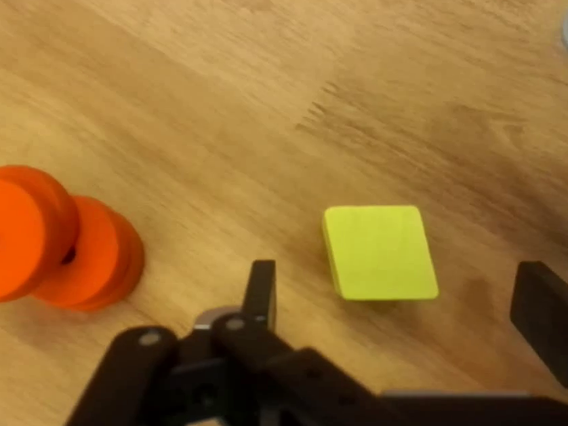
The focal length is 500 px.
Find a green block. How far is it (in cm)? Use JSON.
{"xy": [383, 270], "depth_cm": 14.7}
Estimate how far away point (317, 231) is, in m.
0.18
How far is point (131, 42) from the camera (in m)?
0.19
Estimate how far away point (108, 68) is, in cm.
18.9
